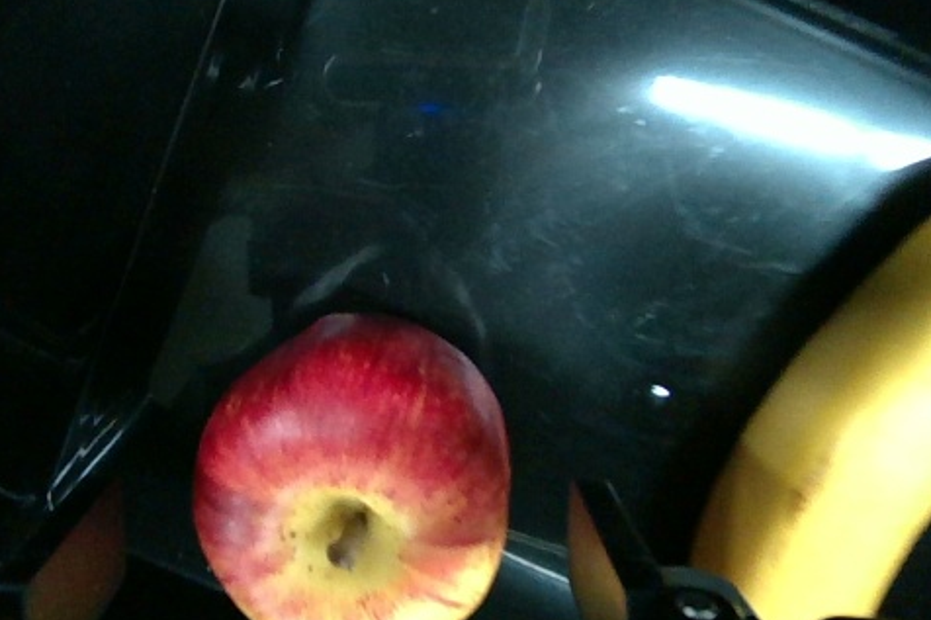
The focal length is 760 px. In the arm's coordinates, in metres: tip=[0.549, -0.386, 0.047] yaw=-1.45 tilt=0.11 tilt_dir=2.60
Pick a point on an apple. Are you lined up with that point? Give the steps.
Apple: at (351, 503)
Where the gripper would land: (345, 519)
Offset right in the image ~ 0.002 m
Offset up in the image ~ 0.011 m
Image right, in the arm's axes = (cos(yaw), sin(yaw)) = (cos(-1.45), sin(-1.45)) = (0.121, -0.993)
Image up, in the arm's axes = (-sin(yaw), cos(yaw)) = (0.993, 0.121)
Move = offset right * image right + offset up * image up = 0.002 * (0.121, -0.993) + 0.011 * (0.993, 0.121) = (0.011, -0.001) m
Target = tip + move = (0.549, -0.386) + (0.011, -0.001) = (0.560, -0.387) m
Distance to move = sqrt(0.011**2 + (-0.001)**2) = 0.011 m
Lined up (within 0.02 m)? 0.011 < 0.02, so yes
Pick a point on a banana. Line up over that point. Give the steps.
Banana: at (888, 409)
Where the gripper would land: (345, 519)
Offset right in the image ~ 0.121 m
Offset up in the image ~ 0.020 m
Image right, in the arm's axes = (cos(yaw), sin(yaw)) = (cos(-1.45), sin(-1.45)) = (0.121, -0.993)
Image up, in the arm's axes = (-sin(yaw), cos(yaw)) = (0.993, 0.121)
Move = offset right * image right + offset up * image up = 0.121 * (0.121, -0.993) + 0.020 * (0.993, 0.121) = (0.035, -0.118) m
Target = tip + move = (0.549, -0.386) + (0.035, -0.118) = (0.584, -0.504) m
Distance to move = sqrt(0.035**2 + (-0.118)**2) = 0.123 m
Lined up to begin with (within 0.02 m)? 0.123 >= 0.02, so no
